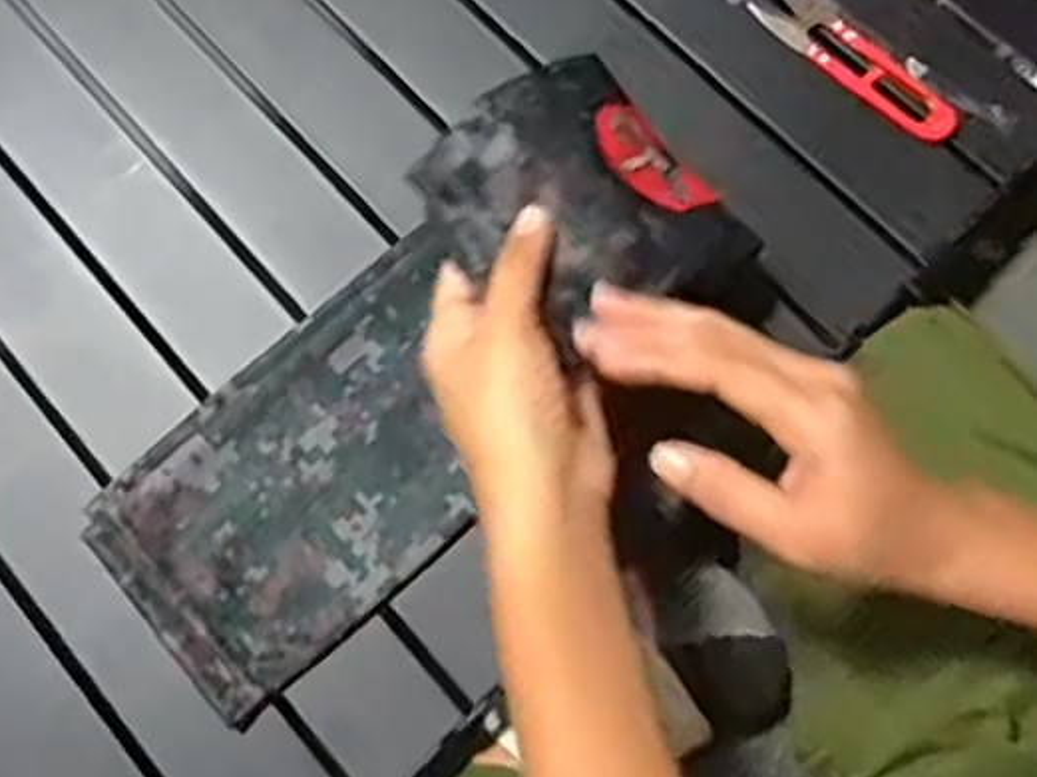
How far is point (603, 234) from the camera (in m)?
0.443
